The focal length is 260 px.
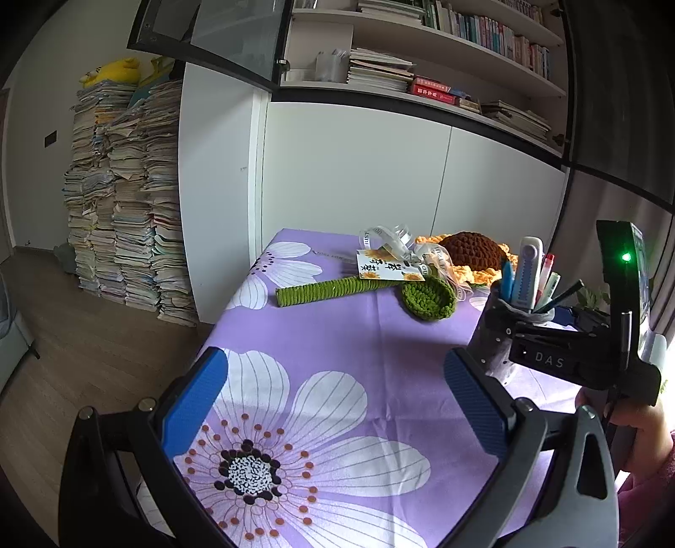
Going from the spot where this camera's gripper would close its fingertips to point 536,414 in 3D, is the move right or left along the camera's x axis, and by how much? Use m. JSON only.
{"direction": "right", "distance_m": 0.062}

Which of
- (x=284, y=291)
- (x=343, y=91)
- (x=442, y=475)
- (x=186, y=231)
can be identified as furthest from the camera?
(x=186, y=231)

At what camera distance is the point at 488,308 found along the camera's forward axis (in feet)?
0.692

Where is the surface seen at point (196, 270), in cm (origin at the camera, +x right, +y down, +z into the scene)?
(-46.5, -1.7, 75.7)

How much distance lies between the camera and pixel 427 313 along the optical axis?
311 millimetres

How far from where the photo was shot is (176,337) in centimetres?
89.1

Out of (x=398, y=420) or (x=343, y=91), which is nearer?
(x=398, y=420)

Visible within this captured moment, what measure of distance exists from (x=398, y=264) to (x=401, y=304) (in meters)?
0.068

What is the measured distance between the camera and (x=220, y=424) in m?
0.165

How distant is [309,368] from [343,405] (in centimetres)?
5.1

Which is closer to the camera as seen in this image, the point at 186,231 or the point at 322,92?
the point at 322,92

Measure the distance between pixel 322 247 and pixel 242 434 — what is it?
0.368m

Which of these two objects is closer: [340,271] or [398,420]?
[398,420]

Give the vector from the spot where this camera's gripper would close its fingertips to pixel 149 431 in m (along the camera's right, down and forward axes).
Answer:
(-0.055, 0.011, -0.081)

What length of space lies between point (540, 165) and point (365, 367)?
0.886 metres

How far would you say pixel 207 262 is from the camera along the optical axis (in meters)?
0.741

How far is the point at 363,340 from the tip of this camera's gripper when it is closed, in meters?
0.152

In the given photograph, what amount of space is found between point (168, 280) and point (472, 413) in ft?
3.500

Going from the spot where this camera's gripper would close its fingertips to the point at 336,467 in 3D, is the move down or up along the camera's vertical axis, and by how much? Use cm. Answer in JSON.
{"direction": "down", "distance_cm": 10.4}

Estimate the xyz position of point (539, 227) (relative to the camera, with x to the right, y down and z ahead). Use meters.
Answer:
(0.734, -0.175, 0.730)

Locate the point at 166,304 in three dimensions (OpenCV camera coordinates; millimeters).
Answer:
(-729, 124, 917)

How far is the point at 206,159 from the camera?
0.588 metres

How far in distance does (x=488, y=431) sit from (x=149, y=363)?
1.067 metres

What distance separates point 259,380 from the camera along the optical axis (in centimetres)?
21.1

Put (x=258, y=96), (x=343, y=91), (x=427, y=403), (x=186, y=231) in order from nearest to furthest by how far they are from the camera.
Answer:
(x=427, y=403) → (x=258, y=96) → (x=343, y=91) → (x=186, y=231)

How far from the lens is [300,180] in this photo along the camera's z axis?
68.3 cm

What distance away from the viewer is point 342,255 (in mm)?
463
